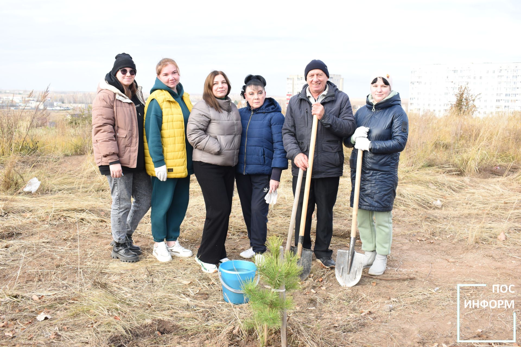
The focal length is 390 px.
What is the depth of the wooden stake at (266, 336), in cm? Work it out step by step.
Edge pixels: (265, 323), (265, 346)
Real size ≈ 15.2 cm
Size in the image = 346 - 323 = 23 px
Distance = focal length × real size / size in the image = 390 × 15.2 / 23 = 257.7 cm
